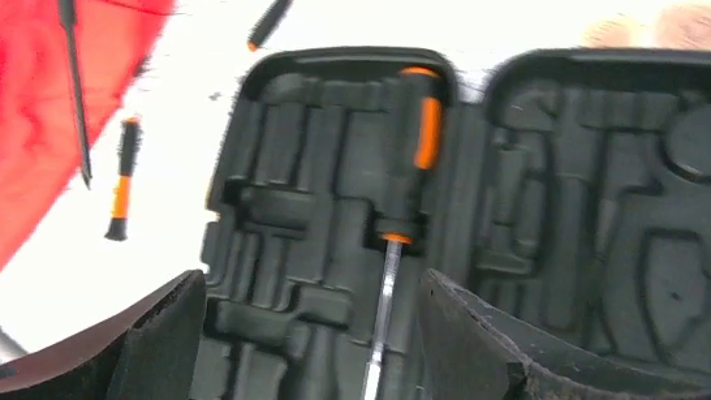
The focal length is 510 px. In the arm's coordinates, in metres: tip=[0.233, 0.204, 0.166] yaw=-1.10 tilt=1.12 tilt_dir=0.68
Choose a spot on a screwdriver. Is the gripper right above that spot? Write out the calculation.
Screwdriver: at (413, 155)
Going straight down, the gripper lands at: (413, 299)
Gap right in the picture ≈ 0.005 m
Gap up in the picture ≈ 0.076 m
Picture right, in the arm's axes = (cos(yaw), sin(yaw)) = (cos(-1.10), sin(-1.10)) = (0.454, -0.891)
Picture up, in the arm's axes = (-sin(yaw), cos(yaw)) = (0.891, 0.454)
Move = gap right * picture right + gap up * picture up = 0.005 * (0.454, -0.891) + 0.076 * (0.891, 0.454) = (0.070, 0.030) m
Goal = tip + move = (0.233, 0.204) + (0.070, 0.030) = (0.303, 0.234) m
Length of the move = sqrt(0.070^2 + 0.030^2) = 0.076 m
Lined up (within 0.02 m)? 0.076 >= 0.02, so no
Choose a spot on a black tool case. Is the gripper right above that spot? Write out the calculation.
Black tool case: at (572, 205)
Going straight down, the gripper lands at: (413, 299)
Gap right in the picture ≈ 0.080 m
Gap up in the picture ≈ 0.045 m
Picture right, in the arm's axes = (cos(yaw), sin(yaw)) = (cos(-1.10), sin(-1.10)) = (0.454, -0.891)
Picture up, in the arm's axes = (-sin(yaw), cos(yaw)) = (0.891, 0.454)
Move = gap right * picture right + gap up * picture up = 0.080 * (0.454, -0.891) + 0.045 * (0.891, 0.454) = (0.076, -0.051) m
Goal = tip + move = (0.233, 0.204) + (0.076, -0.051) = (0.309, 0.153) m
Length of the move = sqrt(0.076^2 + (-0.051)^2) = 0.092 m
Lined up (within 0.02 m)? 0.092 >= 0.02, so no
